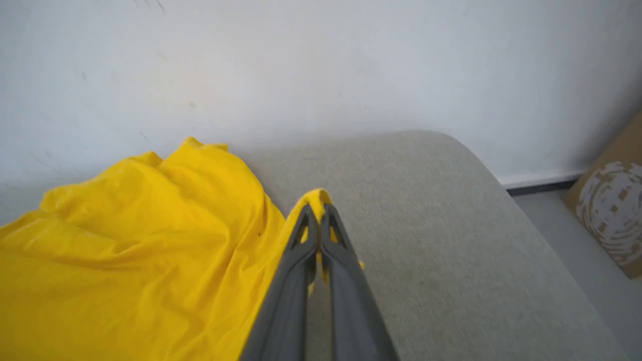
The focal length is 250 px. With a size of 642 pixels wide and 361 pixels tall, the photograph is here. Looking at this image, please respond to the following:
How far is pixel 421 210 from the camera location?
0.925ft

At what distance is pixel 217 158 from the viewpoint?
1.123 ft

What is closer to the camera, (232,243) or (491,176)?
(232,243)

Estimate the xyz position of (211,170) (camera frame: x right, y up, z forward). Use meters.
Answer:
(-0.143, 0.012, 0.333)

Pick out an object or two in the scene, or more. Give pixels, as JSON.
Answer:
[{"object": "brown cardboard box", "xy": [610, 220]}]

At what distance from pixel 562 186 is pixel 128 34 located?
103.0 centimetres

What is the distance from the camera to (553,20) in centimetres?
36.6

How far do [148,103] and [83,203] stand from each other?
21.8cm

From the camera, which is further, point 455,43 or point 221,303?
point 455,43

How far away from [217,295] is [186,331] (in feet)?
0.112

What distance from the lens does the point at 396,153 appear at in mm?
362

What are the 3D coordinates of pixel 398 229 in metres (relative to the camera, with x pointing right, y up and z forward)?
(0.086, -0.054, 0.265)

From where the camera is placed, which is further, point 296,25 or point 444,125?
point 444,125

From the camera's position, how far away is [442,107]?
47.1 cm

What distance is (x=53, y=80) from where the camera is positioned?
39.5 cm

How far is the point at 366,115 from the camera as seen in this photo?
0.477 m

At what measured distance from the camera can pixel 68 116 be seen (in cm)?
44.5

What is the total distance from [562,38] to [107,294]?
2.322 feet
